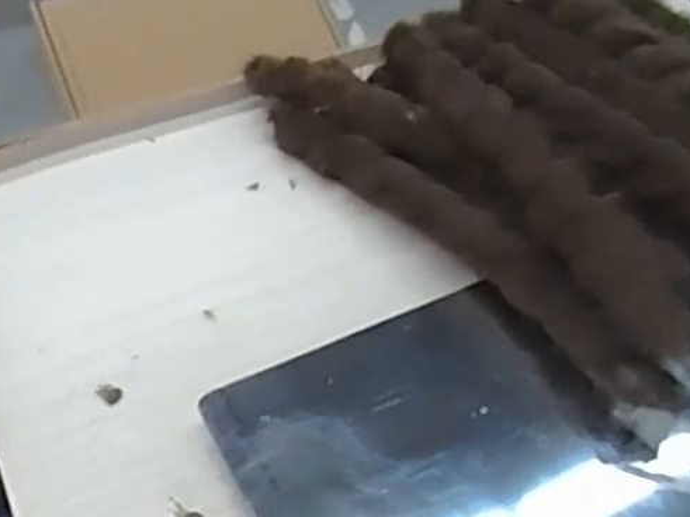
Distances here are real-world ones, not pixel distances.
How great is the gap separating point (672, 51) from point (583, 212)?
0.635 ft

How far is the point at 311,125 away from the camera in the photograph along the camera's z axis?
68.6 centimetres

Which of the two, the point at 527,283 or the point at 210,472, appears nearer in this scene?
the point at 210,472

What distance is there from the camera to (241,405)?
0.503 meters

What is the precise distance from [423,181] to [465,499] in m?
0.248

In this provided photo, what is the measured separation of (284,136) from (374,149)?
8.8 centimetres

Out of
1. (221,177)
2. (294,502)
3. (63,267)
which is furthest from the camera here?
(221,177)

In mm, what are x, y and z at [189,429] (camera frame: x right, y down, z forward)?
(-97, 107, 514)

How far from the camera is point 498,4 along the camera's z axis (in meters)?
0.720

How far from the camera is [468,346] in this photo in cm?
55.0

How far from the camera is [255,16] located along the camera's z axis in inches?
35.74

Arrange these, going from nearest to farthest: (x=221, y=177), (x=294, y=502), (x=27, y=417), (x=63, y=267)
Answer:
(x=294, y=502) < (x=27, y=417) < (x=63, y=267) < (x=221, y=177)

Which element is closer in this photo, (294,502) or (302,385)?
(294,502)

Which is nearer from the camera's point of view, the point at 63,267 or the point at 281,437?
the point at 281,437

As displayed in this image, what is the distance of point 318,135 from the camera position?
2.237 ft

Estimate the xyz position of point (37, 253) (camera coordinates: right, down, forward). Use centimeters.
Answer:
(-23.0, -0.4, 61.3)

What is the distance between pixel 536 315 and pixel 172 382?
0.796 ft

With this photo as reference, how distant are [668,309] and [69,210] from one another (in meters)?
0.443

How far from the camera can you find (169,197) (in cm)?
66.1

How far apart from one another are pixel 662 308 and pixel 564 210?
0.287ft

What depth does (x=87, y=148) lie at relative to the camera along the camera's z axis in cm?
69.4

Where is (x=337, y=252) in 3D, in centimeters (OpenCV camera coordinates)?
(-0.5, -0.5, 62.8)

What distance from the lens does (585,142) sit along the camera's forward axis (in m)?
0.622
